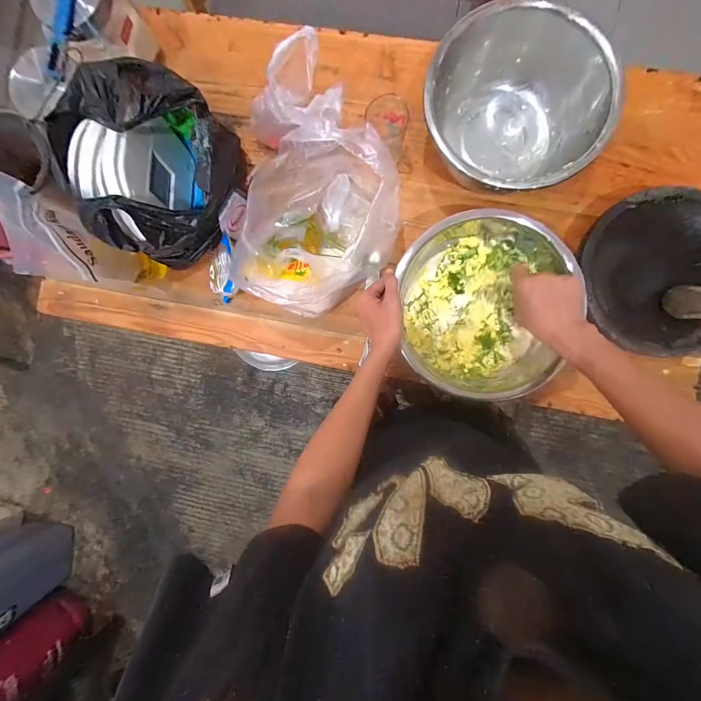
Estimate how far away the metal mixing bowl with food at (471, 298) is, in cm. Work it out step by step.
Opposite edges: (490, 208), (490, 401)
Physical size ≈ 29.8 cm
Apparent size = 401 - 208 = 193 px
Focal length ≈ 330 px
Depth = focal length * physical size / apparent size = 330 * 29.8 / 193 = 51.0 cm
